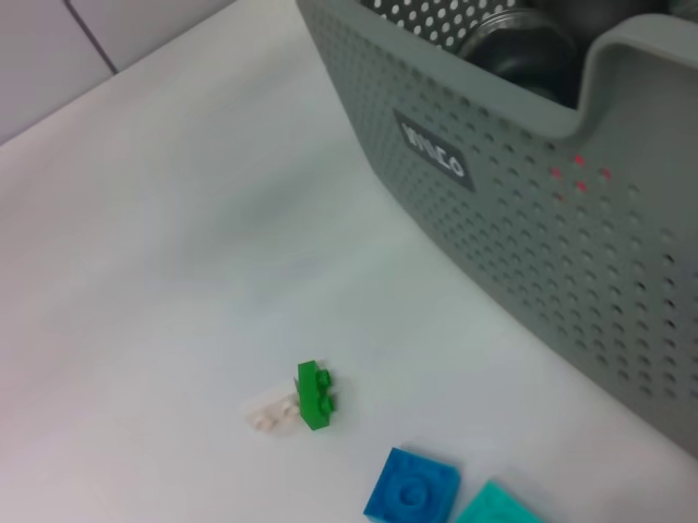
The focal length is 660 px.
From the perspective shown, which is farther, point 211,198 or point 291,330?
point 211,198

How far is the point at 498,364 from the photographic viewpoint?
31.4cm

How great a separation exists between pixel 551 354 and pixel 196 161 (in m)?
0.341

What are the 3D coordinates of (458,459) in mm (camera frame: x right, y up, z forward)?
(45, -85, 290)

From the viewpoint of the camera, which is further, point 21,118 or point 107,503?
point 21,118

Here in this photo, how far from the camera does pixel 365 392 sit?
0.330 metres

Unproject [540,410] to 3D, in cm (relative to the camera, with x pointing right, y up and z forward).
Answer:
(8.1, -6.4, 29.1)

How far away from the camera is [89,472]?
365 millimetres

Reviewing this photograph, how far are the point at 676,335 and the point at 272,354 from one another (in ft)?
0.739

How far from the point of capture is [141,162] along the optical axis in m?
0.569

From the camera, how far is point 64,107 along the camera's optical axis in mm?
706

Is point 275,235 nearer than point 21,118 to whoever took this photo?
Yes

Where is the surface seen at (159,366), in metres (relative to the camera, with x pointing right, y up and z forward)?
(-0.117, -0.061, 0.397)

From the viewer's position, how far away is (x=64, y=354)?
0.438m

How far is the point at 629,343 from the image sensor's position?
22.8cm

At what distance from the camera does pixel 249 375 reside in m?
0.367

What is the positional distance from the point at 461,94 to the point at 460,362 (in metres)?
0.157

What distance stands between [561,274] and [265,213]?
261 mm

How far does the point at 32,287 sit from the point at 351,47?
345mm

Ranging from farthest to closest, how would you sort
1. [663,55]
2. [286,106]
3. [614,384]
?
[286,106] → [614,384] → [663,55]

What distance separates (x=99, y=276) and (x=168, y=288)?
7.1 centimetres

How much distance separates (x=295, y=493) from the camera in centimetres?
30.9

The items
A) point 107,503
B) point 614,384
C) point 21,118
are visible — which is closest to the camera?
point 614,384
